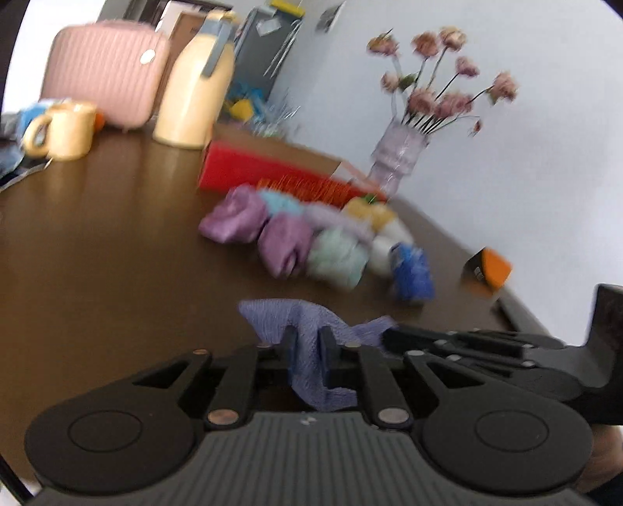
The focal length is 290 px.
depth from camera for pixel (282,123)
[centimetres] Answer in JSON.
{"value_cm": 231.9}
what is distance of pixel (532,233) to the camera
[centimetres] Answer in JSON.
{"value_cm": 61.3}
From the camera, how far is pixel (494,420)? [centimetres] Answer in JSON.
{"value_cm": 4.9}
Is pixel (334,280) nearer to the camera than pixel (398,398), or the other way round? Answer in JSON.
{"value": "pixel (398,398)"}
distance camera pixel (538,314)
[centimetres] Answer in JSON.
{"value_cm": 57.8}
Check: pixel (200,39) nearer than 20 centimeters to camera? Answer in JSON.
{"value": false}
